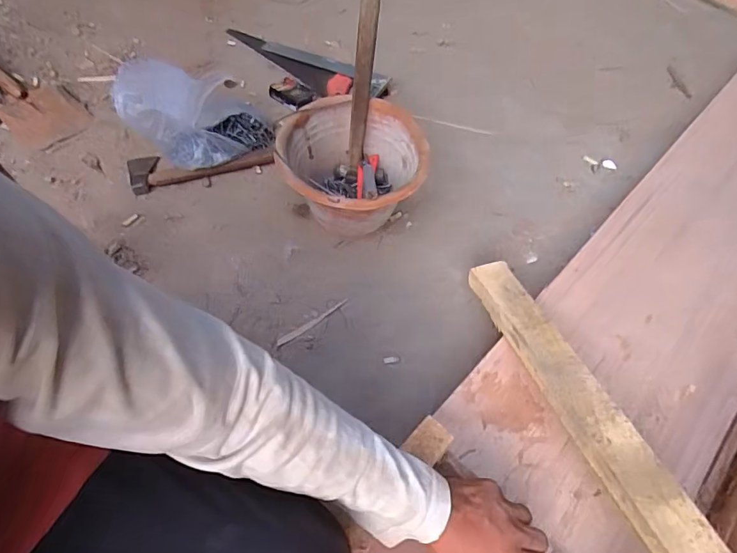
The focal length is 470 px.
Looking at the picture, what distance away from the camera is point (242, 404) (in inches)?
13.89

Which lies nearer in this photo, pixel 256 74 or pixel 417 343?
pixel 417 343

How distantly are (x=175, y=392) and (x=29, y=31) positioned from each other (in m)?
1.256

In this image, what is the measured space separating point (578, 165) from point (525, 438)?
0.624m

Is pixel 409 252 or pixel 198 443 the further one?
pixel 409 252

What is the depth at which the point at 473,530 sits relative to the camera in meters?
0.452

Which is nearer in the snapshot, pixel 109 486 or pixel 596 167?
pixel 109 486

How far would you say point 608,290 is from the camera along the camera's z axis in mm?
737

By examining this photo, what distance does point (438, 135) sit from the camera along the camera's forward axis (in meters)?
1.022

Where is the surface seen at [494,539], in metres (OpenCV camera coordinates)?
(0.122, 0.253, 0.454)

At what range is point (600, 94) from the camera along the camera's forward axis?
109.0 centimetres

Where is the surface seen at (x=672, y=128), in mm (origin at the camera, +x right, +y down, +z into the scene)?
(699, -342, 1053)

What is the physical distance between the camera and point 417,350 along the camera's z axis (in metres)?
0.758

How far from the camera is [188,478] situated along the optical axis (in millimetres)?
379

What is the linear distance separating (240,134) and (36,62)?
0.562 metres

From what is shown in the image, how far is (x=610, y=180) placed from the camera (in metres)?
0.958

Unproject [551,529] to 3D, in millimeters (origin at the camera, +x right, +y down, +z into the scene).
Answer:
(215, 296, 551)

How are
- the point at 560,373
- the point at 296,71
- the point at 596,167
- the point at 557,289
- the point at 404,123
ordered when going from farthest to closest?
1. the point at 296,71
2. the point at 596,167
3. the point at 404,123
4. the point at 557,289
5. the point at 560,373

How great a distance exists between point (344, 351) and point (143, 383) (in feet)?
1.600

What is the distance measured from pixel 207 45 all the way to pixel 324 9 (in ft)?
1.165

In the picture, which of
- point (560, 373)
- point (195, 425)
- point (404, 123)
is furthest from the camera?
point (404, 123)

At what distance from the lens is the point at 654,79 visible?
1.133 m

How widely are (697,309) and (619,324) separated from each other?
0.461ft
